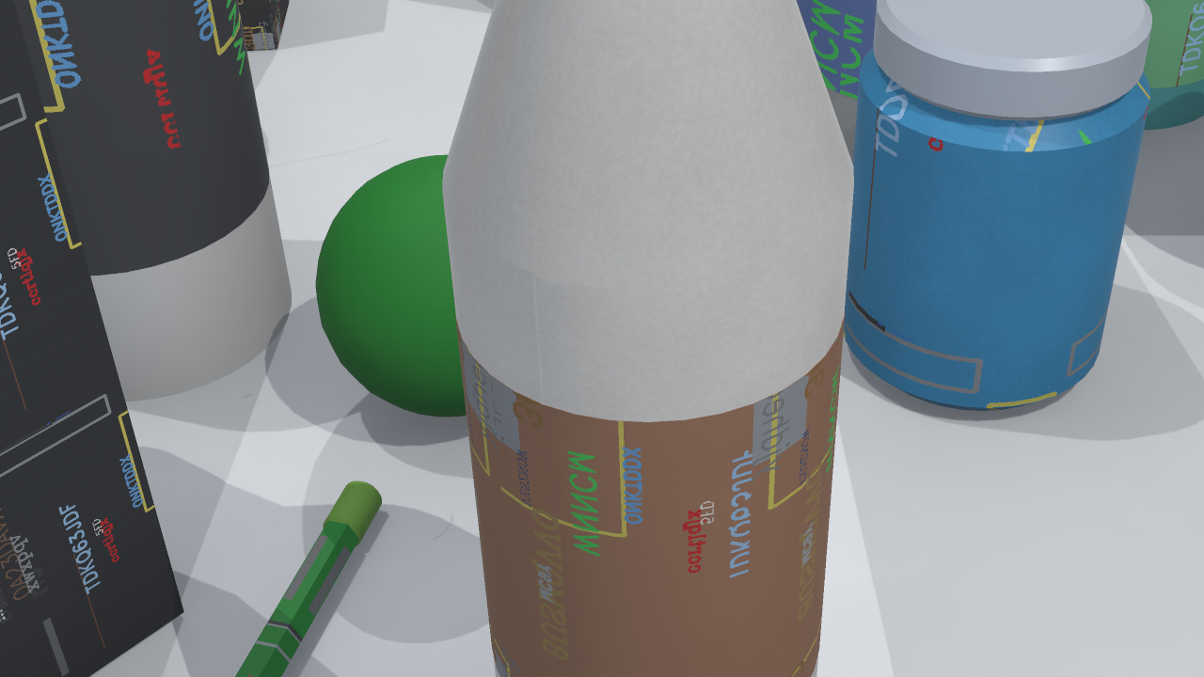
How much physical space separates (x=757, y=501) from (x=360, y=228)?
0.532 ft

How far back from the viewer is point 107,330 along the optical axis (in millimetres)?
398

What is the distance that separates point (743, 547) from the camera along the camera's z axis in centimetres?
24.1

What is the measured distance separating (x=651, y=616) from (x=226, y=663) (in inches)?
5.19

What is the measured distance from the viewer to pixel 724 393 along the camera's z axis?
0.725 feet

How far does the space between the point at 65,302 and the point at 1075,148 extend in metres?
0.213

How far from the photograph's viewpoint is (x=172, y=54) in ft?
1.200

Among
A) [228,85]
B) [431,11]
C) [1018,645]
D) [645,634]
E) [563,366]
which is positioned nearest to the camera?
[563,366]

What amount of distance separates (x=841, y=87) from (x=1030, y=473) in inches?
5.04

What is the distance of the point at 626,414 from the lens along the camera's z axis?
221 mm

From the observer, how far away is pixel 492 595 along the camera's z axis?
27.0 centimetres

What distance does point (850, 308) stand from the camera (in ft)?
1.327

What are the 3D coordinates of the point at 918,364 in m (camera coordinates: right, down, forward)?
(0.078, 0.006, 0.389)

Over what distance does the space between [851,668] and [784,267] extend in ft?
0.481

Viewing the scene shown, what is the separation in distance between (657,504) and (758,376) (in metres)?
0.025

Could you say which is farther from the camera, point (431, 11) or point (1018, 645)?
point (431, 11)

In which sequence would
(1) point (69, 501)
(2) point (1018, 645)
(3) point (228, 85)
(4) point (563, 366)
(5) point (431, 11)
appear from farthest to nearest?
(5) point (431, 11)
(3) point (228, 85)
(2) point (1018, 645)
(1) point (69, 501)
(4) point (563, 366)

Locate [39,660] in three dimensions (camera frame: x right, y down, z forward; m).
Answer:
(-0.115, 0.066, 0.325)

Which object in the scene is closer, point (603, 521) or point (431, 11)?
point (603, 521)

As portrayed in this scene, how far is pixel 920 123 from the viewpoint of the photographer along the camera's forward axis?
35.4 centimetres

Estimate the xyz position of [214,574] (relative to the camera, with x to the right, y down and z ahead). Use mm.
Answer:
(-88, 54, 361)

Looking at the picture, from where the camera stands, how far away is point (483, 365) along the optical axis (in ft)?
0.764
